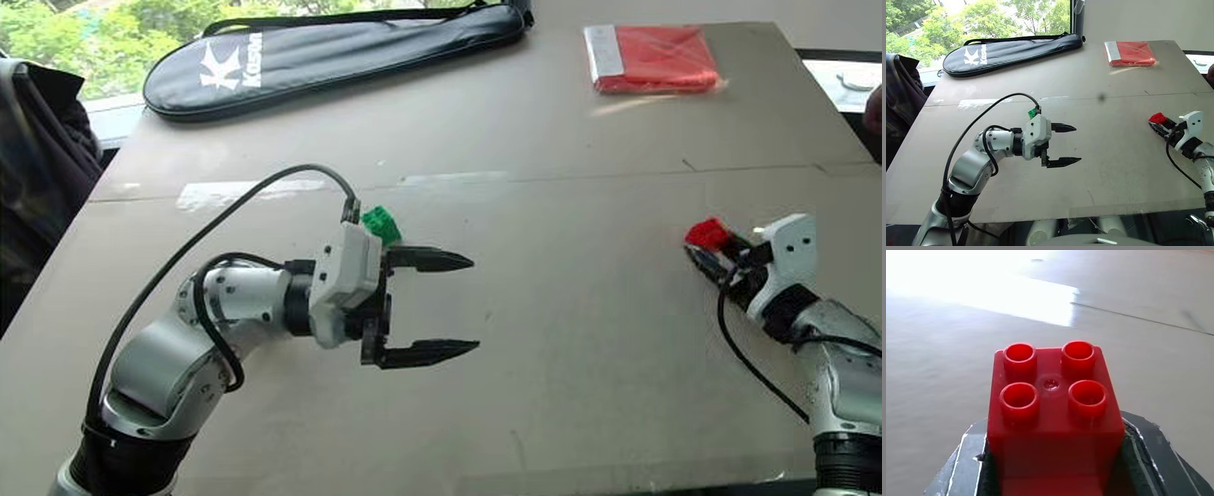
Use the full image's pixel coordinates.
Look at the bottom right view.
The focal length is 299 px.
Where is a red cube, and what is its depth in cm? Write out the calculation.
Pixel: (1052, 427)
Edges: (988, 426), (1123, 421)
Span in pixels = √((1123 − 988)² + (426 − 421)²) = 135 px
Actual span ≈ 3.2 cm
Depth = focal length × actual span ÷ span in pixels = 299 × 3.2 ÷ 135 = 7.1 cm
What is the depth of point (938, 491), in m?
0.063
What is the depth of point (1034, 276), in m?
0.266
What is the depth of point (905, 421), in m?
0.138
